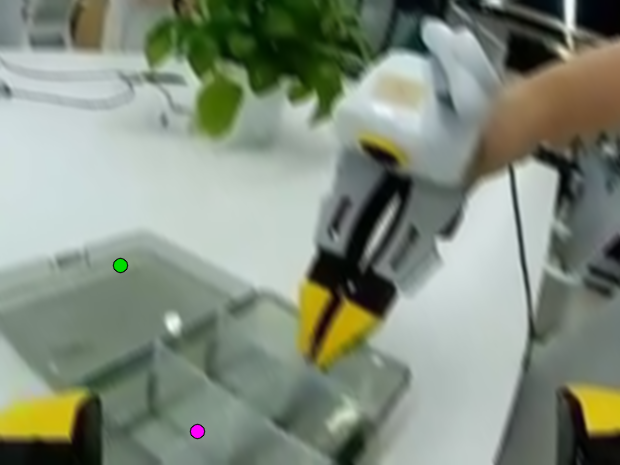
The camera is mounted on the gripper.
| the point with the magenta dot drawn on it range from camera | 24.5 centimeters |
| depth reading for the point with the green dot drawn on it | 34.1 centimeters |
